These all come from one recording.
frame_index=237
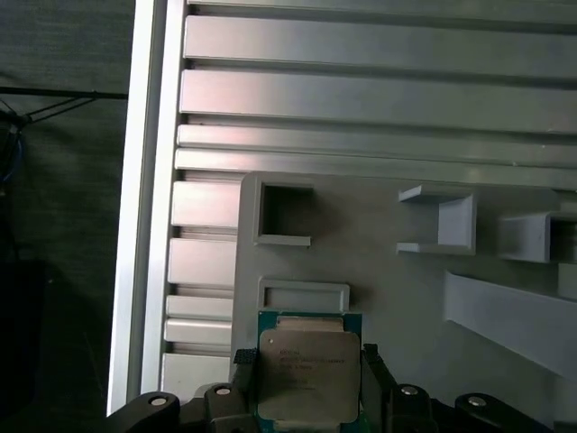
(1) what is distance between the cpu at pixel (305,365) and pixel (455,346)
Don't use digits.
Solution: Fourteen centimetres
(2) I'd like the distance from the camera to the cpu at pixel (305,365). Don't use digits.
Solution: Fifteen centimetres
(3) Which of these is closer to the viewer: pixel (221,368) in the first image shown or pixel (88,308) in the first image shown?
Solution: Pixel (221,368) in the first image shown
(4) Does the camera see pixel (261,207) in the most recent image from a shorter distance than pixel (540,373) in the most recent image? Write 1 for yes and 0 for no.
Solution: 1
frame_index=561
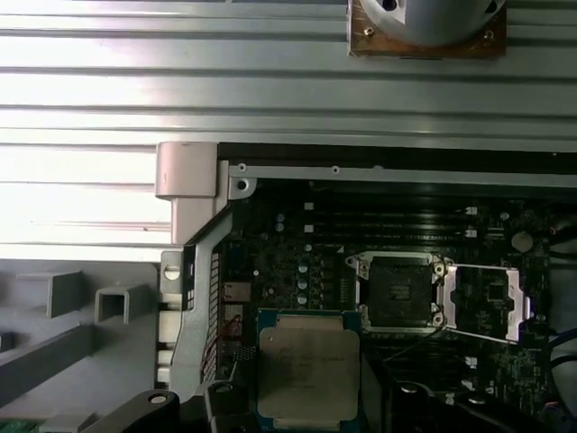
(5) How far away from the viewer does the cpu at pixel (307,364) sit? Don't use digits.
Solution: Fifteen centimetres
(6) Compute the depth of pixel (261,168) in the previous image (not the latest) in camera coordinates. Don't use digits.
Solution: Twenty-five centimetres
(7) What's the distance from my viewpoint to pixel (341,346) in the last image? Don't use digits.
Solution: Fifteen centimetres
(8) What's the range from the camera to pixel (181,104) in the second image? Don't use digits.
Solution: Thirty-seven centimetres
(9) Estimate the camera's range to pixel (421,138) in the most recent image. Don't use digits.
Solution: Thirty-six centimetres
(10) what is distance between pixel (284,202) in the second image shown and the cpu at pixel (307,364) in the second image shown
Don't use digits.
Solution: Twenty centimetres
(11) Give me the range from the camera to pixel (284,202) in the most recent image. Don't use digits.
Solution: Thirty-four centimetres
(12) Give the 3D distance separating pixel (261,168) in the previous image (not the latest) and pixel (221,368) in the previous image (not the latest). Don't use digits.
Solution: Fourteen centimetres
